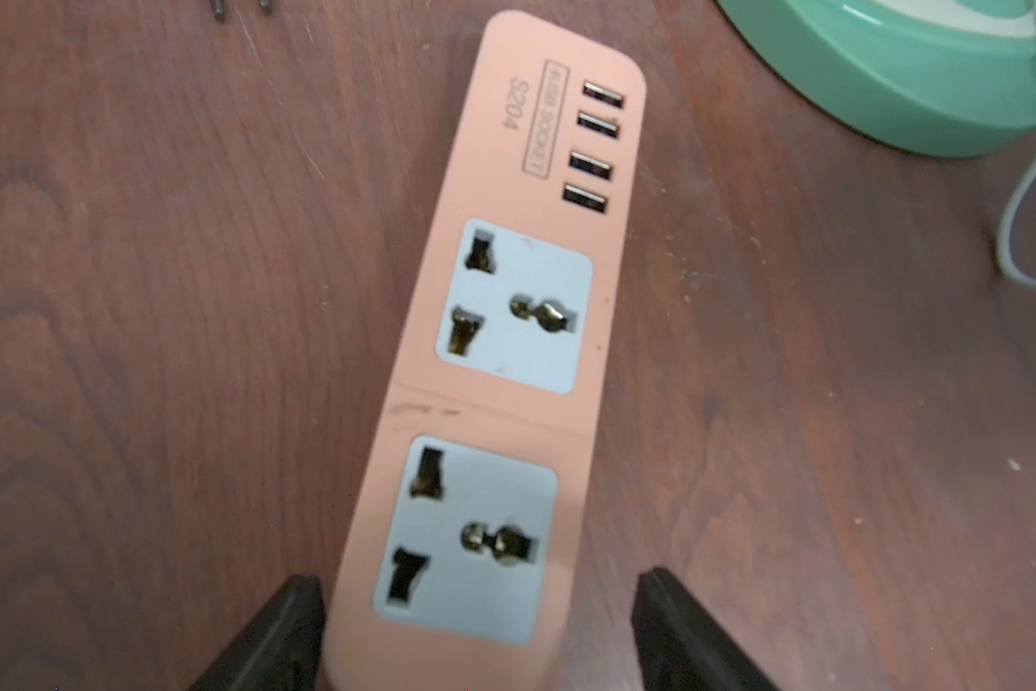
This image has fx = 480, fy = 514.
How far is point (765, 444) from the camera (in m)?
0.15
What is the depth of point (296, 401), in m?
0.12
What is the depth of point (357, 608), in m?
0.08
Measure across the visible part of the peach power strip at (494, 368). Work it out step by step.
Actual size ≈ 4.5 cm
Edge pixels: (398, 350), (601, 389)
Apparent size = √((601 - 398)² + (389 - 350)²) = 207 px
